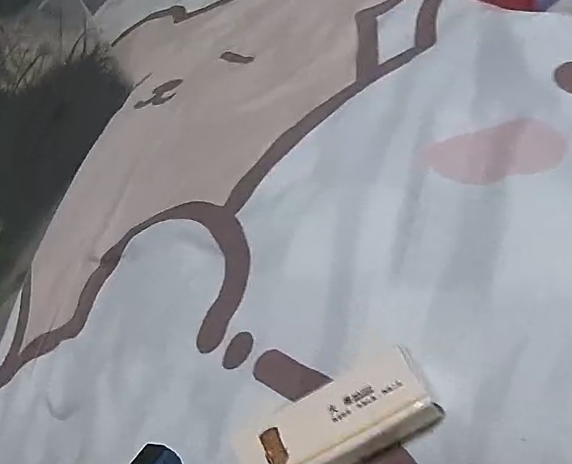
Going by depth from the camera, is point x=427, y=42 the nearer one relative to point x=407, y=373?
a) No b) Yes
a
Estimate the true distance between point x=570, y=24 and point x=407, y=373.
a) 12.0 cm b) 8.4 cm c) 17.3 cm d) 5.9 cm
c
Let me know the depth of point x=191, y=234.
a) 13.5 cm b) 35.0 cm c) 21.7 cm d) 56.2 cm
c
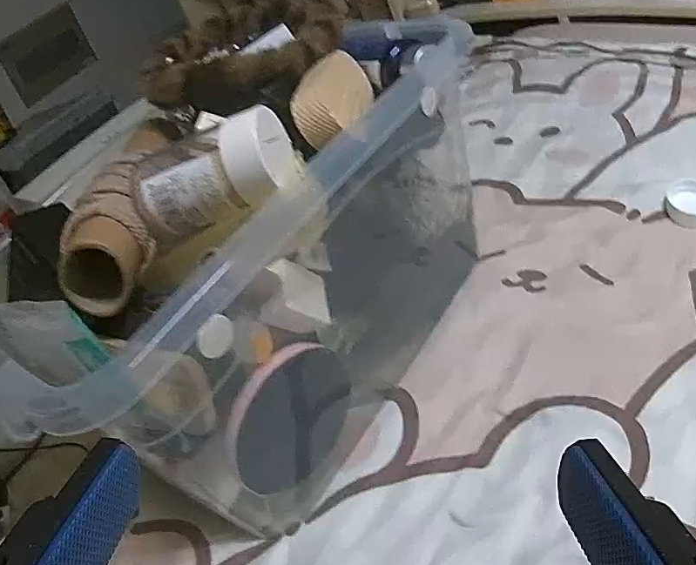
Going by depth from the camera, is point x=587, y=43 the nearer one relative to point x=494, y=208?
a) No b) Yes
a
Estimate the true distance between point x=111, y=280 and point x=24, y=352.
a) 6.6 cm b) 4.0 cm
a
Let me know the depth of point x=689, y=350.
a) 64.0 cm b) 31.5 cm c) 22.1 cm d) 44.9 cm
b
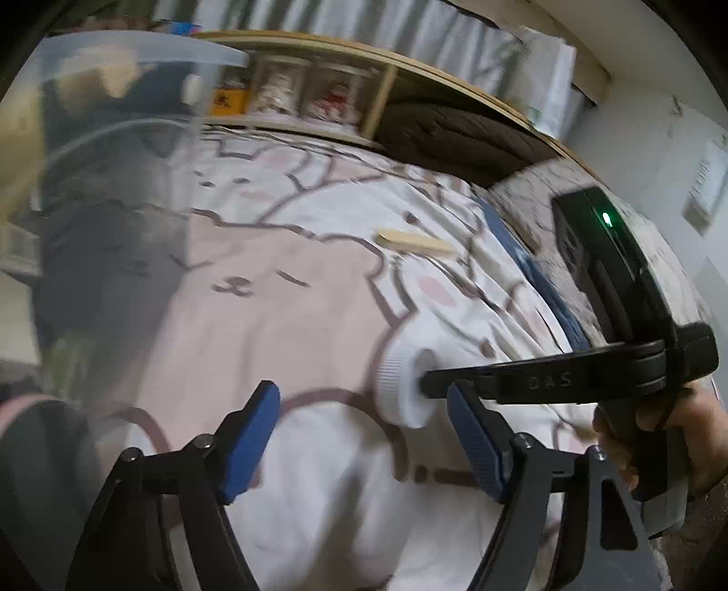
Going by depth from the camera, is point x=515, y=218 the nearer one relative to point x=328, y=404?
a) Yes b) No
b
Estimate the true distance between point x=515, y=218 and point x=285, y=378.
a) 68.0 cm b) 115.9 cm
a
Let me know the depth of point x=285, y=378.
a) 6.6 cm b) 31.8 cm c) 18.8 cm d) 11.2 cm
c
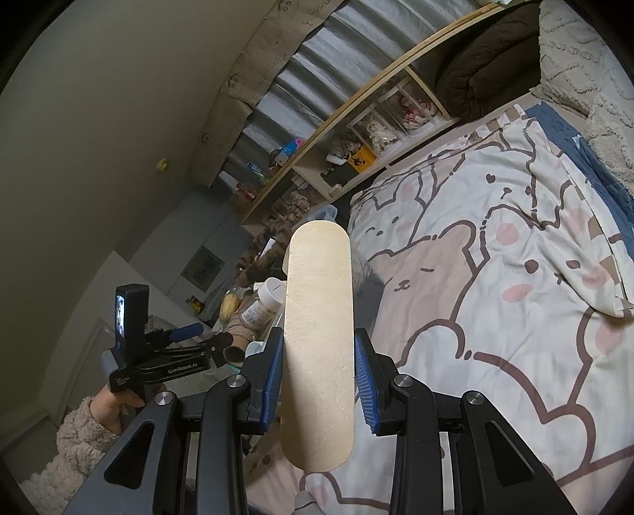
Going by depth from the camera, is point x=206, y=304 the nearer one relative to point x=422, y=443?
a) No b) Yes
a
Estimate the true distance between point x=270, y=131 and point x=471, y=129.
a) 60.8 cm b) 32.9 cm c) 112.5 cm d) 208.1 cm
c
Let me know the depth of point x=270, y=131.
a) 34.3 cm b) 126.3 cm c) 65.8 cm
b
